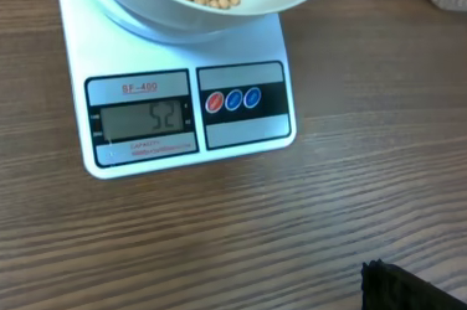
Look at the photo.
**Question:** How far must the end effector move forward until its tips are level with the scale @ (x=183, y=94)? Roughly is fine.
**Answer:** Roughly 18 cm

